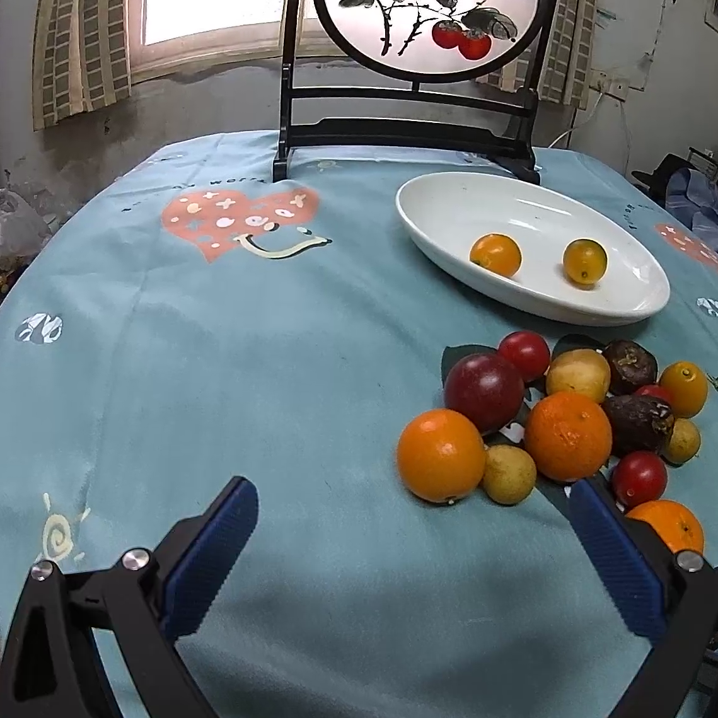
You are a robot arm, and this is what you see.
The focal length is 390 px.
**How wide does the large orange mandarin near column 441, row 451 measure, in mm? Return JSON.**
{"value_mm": 36}

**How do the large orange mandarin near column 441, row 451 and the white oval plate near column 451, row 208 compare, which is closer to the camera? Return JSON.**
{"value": "large orange mandarin"}

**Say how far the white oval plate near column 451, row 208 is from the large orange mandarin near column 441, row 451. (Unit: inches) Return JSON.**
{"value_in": 11.2}

